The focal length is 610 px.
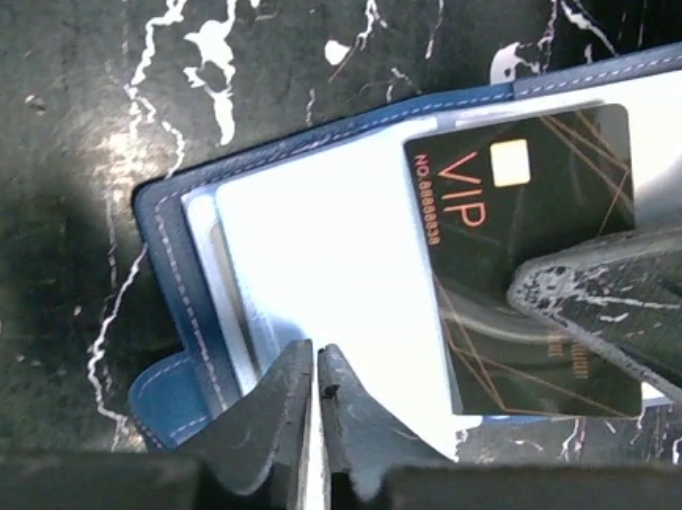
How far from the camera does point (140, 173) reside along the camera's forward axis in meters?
0.134

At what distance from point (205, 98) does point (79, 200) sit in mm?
36

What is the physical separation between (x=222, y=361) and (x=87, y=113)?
64 millimetres

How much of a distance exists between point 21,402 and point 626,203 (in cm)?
14.9

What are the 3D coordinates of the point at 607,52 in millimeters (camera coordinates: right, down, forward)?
(84, -64, 198)

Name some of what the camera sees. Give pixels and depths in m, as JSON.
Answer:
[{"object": "dark VIP credit card", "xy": [522, 256], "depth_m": 0.160}]

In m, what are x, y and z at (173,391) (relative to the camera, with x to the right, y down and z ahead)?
(-0.040, 0.033, 0.144)

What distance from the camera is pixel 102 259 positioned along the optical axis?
13.3 centimetres

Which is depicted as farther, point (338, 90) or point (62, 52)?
point (338, 90)

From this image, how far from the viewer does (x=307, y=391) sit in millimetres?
111

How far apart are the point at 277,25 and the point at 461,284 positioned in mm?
80

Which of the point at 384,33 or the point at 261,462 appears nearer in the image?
the point at 261,462

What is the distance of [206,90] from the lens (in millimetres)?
137

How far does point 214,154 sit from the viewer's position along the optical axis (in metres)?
0.141

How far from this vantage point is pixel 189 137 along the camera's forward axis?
138mm

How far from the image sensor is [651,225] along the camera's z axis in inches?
5.97

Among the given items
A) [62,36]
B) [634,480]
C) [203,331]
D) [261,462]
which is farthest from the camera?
[203,331]

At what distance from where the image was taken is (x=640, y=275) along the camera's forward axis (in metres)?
0.147
